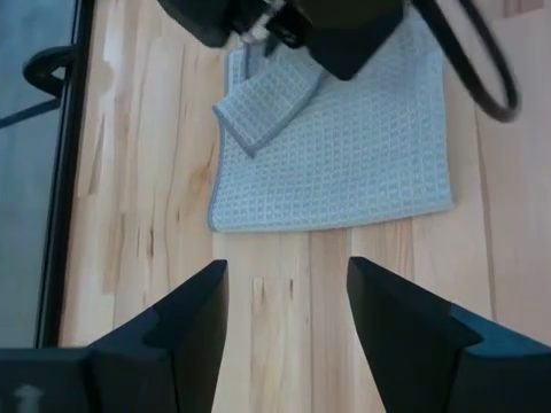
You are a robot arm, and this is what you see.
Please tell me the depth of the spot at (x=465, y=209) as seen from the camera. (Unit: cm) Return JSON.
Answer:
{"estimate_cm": 25.6}
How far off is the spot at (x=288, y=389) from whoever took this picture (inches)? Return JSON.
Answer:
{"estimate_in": 11.4}
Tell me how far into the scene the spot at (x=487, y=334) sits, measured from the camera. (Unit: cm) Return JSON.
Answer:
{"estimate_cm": 6.4}
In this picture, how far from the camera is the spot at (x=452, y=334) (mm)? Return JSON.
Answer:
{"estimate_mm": 64}
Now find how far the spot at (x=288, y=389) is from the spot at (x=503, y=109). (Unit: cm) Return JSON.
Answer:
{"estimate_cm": 25.3}
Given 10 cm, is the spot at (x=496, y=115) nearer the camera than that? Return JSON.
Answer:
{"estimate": false}
